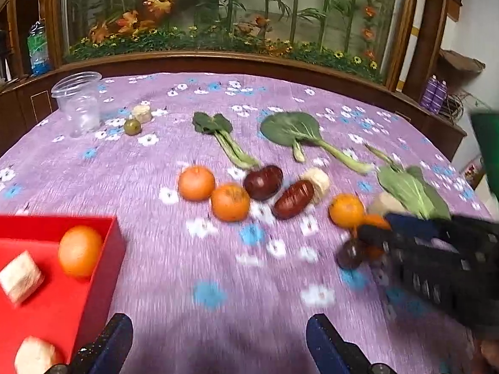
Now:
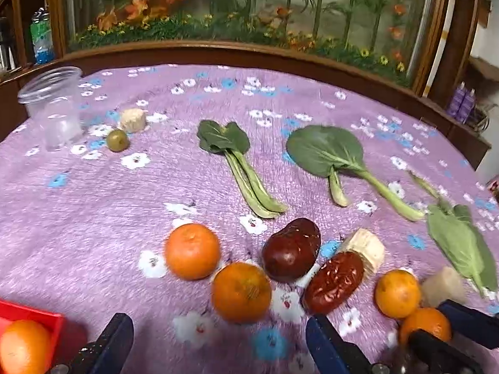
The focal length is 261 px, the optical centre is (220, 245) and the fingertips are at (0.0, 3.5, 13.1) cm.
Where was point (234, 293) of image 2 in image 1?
[225, 197]
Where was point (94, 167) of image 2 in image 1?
[116, 144]
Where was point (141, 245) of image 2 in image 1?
[160, 184]
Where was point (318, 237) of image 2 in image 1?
[281, 173]
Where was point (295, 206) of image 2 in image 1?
[266, 162]
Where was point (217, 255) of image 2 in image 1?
[213, 185]
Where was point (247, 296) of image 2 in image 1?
[233, 198]
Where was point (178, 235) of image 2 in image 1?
[187, 171]
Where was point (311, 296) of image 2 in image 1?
[278, 205]
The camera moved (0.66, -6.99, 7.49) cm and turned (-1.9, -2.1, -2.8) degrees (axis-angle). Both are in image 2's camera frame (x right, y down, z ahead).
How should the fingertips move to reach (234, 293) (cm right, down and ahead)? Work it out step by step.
Same point in image 1: (225, 197)
Lens distortion: small
With the camera's turn undone = (225, 197) rotated by (1.9, 2.1, 2.8) degrees = (237, 188)
Shift in y = 188 - 293 = -105 px
Pixels from centre = 188 - 245 = -57 px
Depth = (focal length * move down - pixels from centre * move ahead) / shift = (261 * (-6.99) - (-57) * 7.49) / (-105) = (-1824.39 - (-426.93)) / (-105) = -1397.46 / (-105) = 13.3 cm
Right of the camera = (x - centre x) * depth / focal length = (234 - 220) * 13.3 / 261 = 0.7 cm
Down from the camera = (y - centre y) * depth / focal length = (293 - 245) * 13.3 / 261 = 2.4 cm
Offset = (right, down, depth) - fingertips = (0.7, 2.4, 13.3) - (0.0, 3.5, 13.1) = (0.7, -1.1, 0.2) cm
If I closed now, would that point be between the fingertips? yes
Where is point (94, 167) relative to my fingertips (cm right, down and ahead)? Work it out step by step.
Same point in image 1: (116, 144)
Lens distortion: significant, but it mostly cancels in the depth
With the camera's turn undone = (116, 144) rotated by (1.9, 2.1, 2.8) degrees = (131, 131)
Shift in x = 131 - 94 = 37 px
Pixels from centre = 131 - 220 = -89 px
Depth = (focal length * move right - pixels from centre * move ahead) / shift = (261 * 0.66 - (-89) * 7.49) / 37 = (172.26 - (-666.61)) / 37 = 838.87 / 37 = 22.7 cm
Right of the camera ≈ -12.3 cm
Down from the camera ≈ -7.7 cm
Offset = (right, down, depth) - fingertips = (-12.3, -7.7, 22.7) - (0.0, 3.5, 13.1) = (-12.3, -11.2, 9.6) cm
If I closed now, would that point be between the fingertips? no
